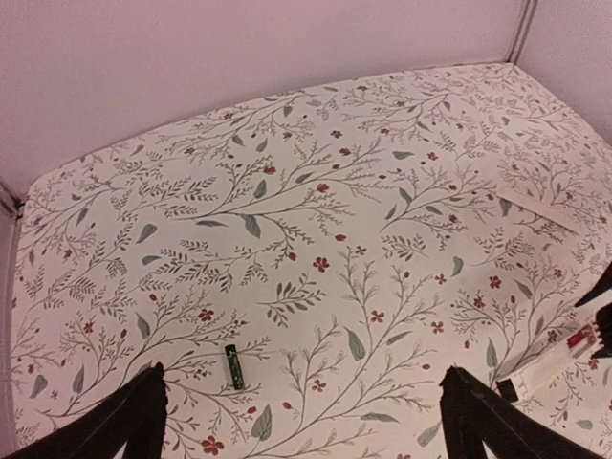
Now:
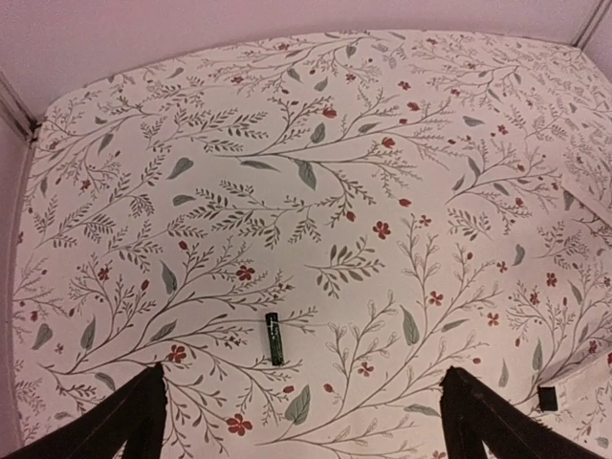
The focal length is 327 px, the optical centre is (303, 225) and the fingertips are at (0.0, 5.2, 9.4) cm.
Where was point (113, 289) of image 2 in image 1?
[97, 339]
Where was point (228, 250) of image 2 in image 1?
[190, 297]
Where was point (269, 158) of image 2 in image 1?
[219, 216]
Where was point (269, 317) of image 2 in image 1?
[228, 349]
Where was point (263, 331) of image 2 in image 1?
[225, 362]
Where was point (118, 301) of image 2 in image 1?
[102, 349]
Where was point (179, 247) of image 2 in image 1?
[149, 299]
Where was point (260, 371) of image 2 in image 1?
[226, 396]
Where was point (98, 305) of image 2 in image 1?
[86, 354]
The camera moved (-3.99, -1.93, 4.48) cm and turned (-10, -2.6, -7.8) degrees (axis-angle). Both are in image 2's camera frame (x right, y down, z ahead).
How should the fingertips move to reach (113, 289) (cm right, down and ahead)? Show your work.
In image 1: (97, 339)
Lens distortion: too large to triangulate
Depth ≈ 26.0 cm
Right of the camera ≈ -17.3 cm
Down from the camera ≈ 5.9 cm
Offset = (right, down, depth) - fingertips = (-17.3, 5.9, 26.0) - (0.0, 5.2, 9.4) = (-17.3, 0.7, 16.6) cm
Is that point where the fingertips would close? no
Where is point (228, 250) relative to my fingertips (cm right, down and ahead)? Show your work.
In image 1: (190, 297)
Lens distortion: too large to triangulate
Depth ≈ 28.0 cm
Right of the camera ≈ -6.6 cm
Down from the camera ≈ 2.2 cm
Offset = (right, down, depth) - fingertips = (-6.6, 2.2, 28.0) - (0.0, 5.2, 9.4) = (-6.6, -3.0, 18.6) cm
Is that point where the fingertips would close? no
